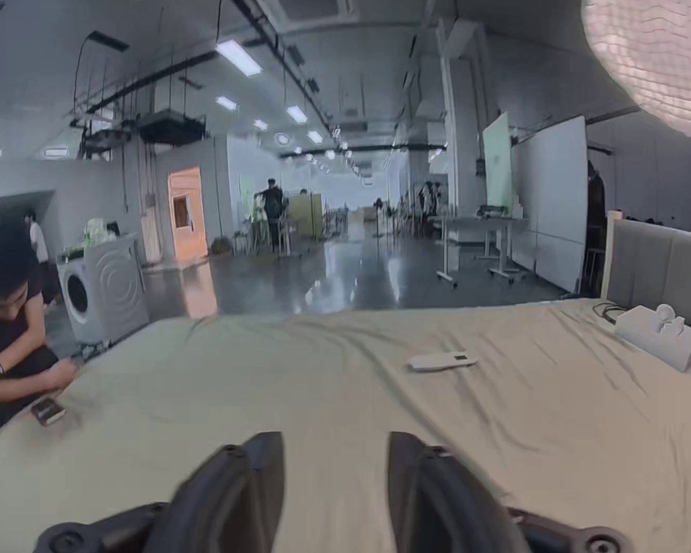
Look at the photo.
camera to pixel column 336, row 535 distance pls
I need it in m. 0.26 metres.
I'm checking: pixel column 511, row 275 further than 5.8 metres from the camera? No.
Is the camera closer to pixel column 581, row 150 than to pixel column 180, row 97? Yes.
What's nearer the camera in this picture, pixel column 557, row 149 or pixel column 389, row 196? Pixel column 557, row 149.
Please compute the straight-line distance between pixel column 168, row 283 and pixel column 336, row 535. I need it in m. 4.97 metres.
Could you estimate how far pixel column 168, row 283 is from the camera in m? 4.30 metres.
